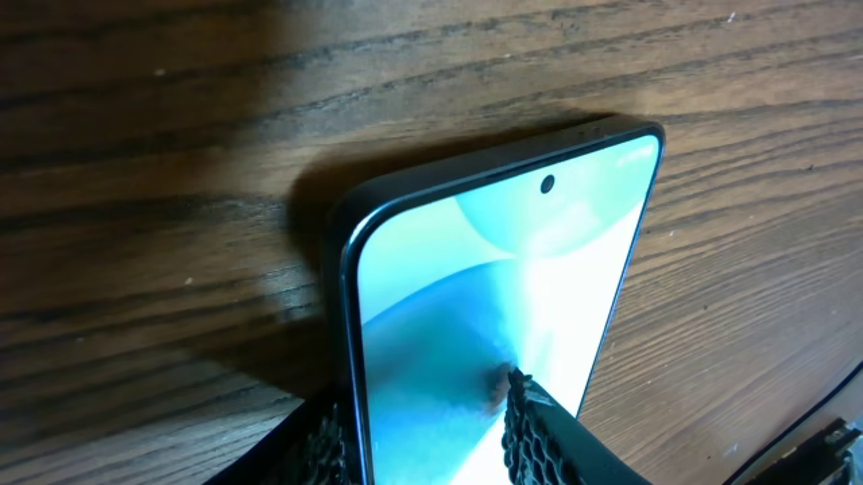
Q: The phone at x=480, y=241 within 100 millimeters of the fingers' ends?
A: yes
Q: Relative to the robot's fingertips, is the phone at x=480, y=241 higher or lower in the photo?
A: higher
